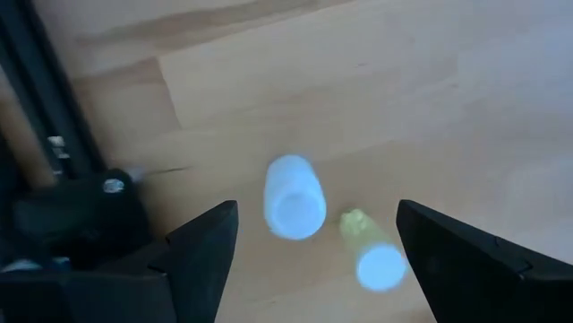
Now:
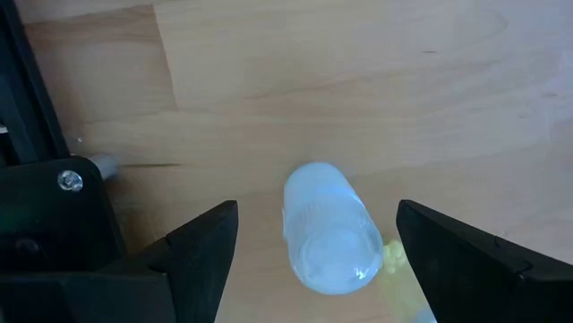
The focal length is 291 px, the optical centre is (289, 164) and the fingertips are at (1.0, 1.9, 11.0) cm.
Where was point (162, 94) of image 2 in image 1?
[169, 118]
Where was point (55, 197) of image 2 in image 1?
[103, 199]
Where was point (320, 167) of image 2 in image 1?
[289, 159]
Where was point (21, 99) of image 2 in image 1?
[73, 132]
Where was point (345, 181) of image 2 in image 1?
[309, 166]
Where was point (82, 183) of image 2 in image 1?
[123, 186]
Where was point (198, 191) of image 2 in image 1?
[204, 185]
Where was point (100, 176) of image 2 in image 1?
[133, 181]
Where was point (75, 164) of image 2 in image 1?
[115, 173]
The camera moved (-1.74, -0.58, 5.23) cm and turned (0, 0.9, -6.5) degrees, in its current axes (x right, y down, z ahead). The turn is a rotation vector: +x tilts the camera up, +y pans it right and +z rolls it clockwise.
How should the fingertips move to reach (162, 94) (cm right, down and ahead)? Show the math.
Same point in image 1: (169, 118)
Lens distortion: small
With the camera's turn undone = (169, 118) rotated by (0, -0.9, 6.5) degrees = (170, 104)
Disparity in y = 104 − 94 = 10 px
Pixels from centre = 104 − 164 = -60 px
Depth = (focal length × move down − pixels from centre × move ahead) ÷ disparity = (291 × (-0.58) − (-60) × 5.23) ÷ 10 = (-168.78 − (-313.8)) ÷ 10 = 145.02 ÷ 10 = 14.5 cm
Right of the camera = (x − centre x) × depth ÷ focal length = (162 − 289) × 14.5 ÷ 291 = -6.3 cm
Down from the camera = (y − centre y) × depth ÷ focal length = (94 − 164) × 14.5 ÷ 291 = -3.5 cm
Offset = (right, down, depth) − fingertips = (-6.3, -3.5, 14.5) − (1.0, 1.9, 11.0) = (-7.3, -5.4, 3.5) cm
If I closed now, would that point be between the fingertips? no
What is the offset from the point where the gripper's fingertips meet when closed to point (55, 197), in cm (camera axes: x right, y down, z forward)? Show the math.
Same point in image 1: (103, 199)
Lens distortion: small
With the camera's turn undone = (103, 199) rotated by (0, -0.9, 6.5) degrees = (94, 178)
Disparity in x = 94 − 55 = 39 px
Pixels from centre = 94 − 289 = -195 px
Depth = (focal length × move right − pixels from centre × move ahead) ÷ disparity = (291 × (-1.74) − (-195) × 5.23) ÷ 39 = (-506.34 − (-1019.85)) ÷ 39 = 513.51 ÷ 39 = 13.2 cm
Right of the camera = (x − centre x) × depth ÷ focal length = (55 − 289) × 13.2 ÷ 291 = -10.6 cm
Down from the camera = (y − centre y) × depth ÷ focal length = (197 − 164) × 13.2 ÷ 291 = 1.5 cm
Offset = (right, down, depth) − fingertips = (-10.6, 1.5, 13.2) − (1.0, 1.9, 11.0) = (-11.6, -0.4, 2.2) cm
If I closed now, would that point be between the fingertips? no
